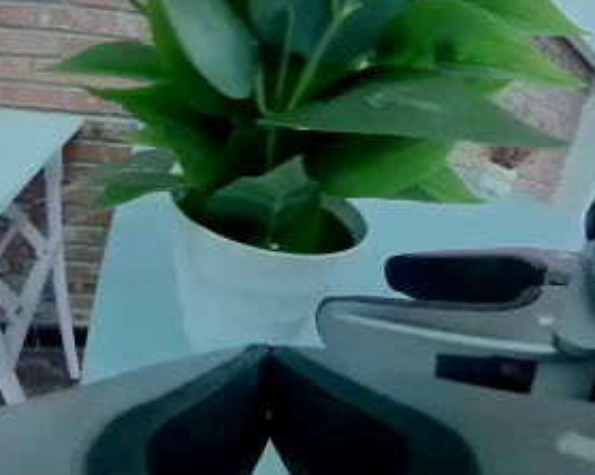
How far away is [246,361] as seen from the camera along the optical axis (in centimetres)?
9.9

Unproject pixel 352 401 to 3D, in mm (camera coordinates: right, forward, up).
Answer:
(14, 78, -41)

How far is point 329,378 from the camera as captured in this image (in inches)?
3.53

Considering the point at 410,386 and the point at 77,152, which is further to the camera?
the point at 77,152

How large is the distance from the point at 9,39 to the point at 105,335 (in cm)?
70.7

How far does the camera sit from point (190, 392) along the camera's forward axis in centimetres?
7.8

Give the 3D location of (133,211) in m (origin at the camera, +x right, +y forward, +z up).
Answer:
(-0.166, 0.300, 0.023)

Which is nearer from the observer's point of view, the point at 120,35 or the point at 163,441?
the point at 163,441

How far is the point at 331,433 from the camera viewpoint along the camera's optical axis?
83mm

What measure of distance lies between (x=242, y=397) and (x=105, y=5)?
2.447ft

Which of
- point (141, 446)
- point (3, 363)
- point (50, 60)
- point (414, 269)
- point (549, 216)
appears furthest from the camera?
point (549, 216)

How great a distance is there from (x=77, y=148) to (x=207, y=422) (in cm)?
74.6

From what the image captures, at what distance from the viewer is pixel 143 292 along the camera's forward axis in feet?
0.70

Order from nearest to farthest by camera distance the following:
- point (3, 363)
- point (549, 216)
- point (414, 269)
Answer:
point (414, 269) → point (3, 363) → point (549, 216)

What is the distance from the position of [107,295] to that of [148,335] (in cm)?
4.6

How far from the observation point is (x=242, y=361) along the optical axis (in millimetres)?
99

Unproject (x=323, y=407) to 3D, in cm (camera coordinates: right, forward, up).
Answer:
(0.8, 8.5, -4.7)

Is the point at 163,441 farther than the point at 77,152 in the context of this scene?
No

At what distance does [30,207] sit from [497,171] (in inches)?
45.72

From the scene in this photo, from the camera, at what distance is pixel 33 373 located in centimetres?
74.7

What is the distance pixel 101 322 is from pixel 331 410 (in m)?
0.16

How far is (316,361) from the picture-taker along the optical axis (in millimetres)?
100

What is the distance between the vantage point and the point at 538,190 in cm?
147.0
